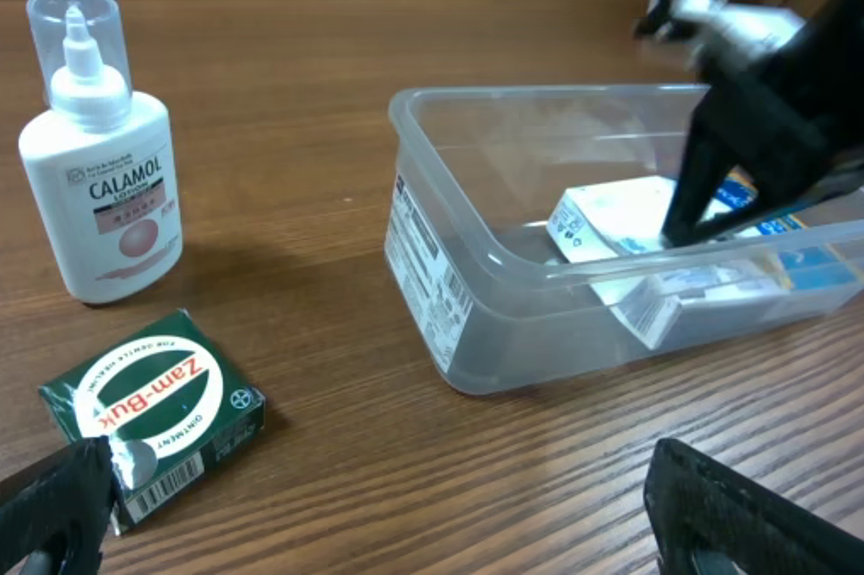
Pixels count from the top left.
Which half of the photo, left or right, would you crop off to keep the green box at column 157, row 395? Format: JSON
Answer: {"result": "right"}
If this image is rotated 90 degrees clockwise, would the white bottle at column 97, row 157 end up below or above the gripper? Format: JSON
Answer: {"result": "above"}
Should an alarm that triggers when the white bottle at column 97, row 157 is right of the gripper in the camera view stay silent? Format: JSON
Answer: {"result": "yes"}
